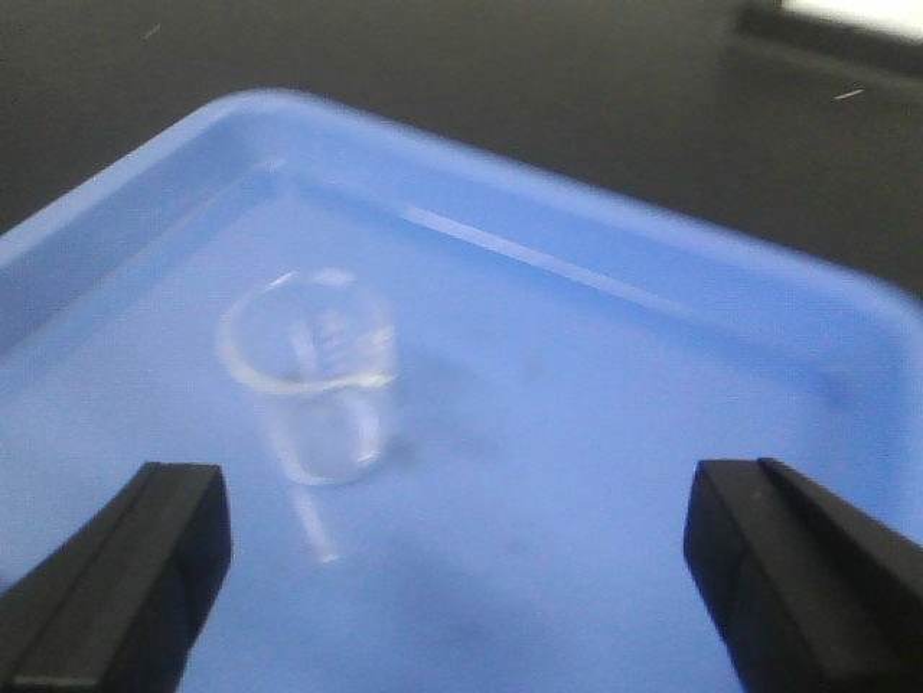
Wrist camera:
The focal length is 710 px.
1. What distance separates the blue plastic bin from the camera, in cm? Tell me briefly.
The distance between the lens and the blue plastic bin is 28.3 cm.
